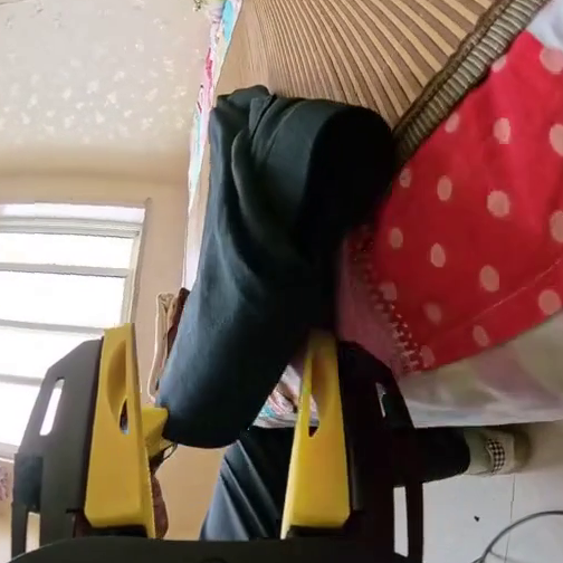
depth of the point at (91, 231)
Answer in m. Return JSON.
Answer:
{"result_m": 1.95}
Please determine how far apart the point at (16, 385) and the point at (98, 82) are. Answer in m. Return JSON.
Answer:
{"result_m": 1.87}
Find the depth of the point at (98, 82). Answer in m. Return JSON.
Answer:
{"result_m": 1.34}
What's the depth to the point at (181, 95) (m)? Return JSON.
Answer:
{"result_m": 1.55}
